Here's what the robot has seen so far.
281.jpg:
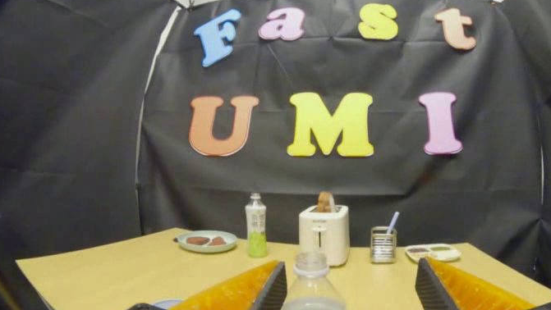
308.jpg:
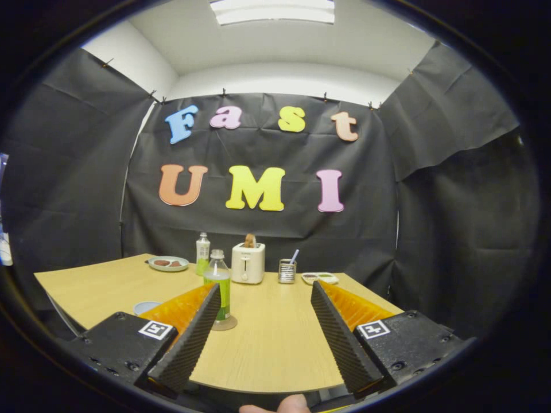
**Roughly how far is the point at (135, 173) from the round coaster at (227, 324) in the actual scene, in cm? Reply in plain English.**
Approximately 126.7 cm.

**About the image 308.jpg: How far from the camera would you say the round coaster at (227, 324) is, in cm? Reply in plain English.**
Close to 35.4 cm.

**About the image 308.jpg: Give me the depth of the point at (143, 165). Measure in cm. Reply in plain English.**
I'd estimate 103.6 cm.

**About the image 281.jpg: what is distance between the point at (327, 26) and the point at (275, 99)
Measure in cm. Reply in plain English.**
Straight line: 46.3 cm.

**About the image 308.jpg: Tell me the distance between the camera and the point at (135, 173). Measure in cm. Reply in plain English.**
Somewhere near 102.2 cm.

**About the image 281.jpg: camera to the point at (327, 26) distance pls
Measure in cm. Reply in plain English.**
I'd estimate 105.8 cm.

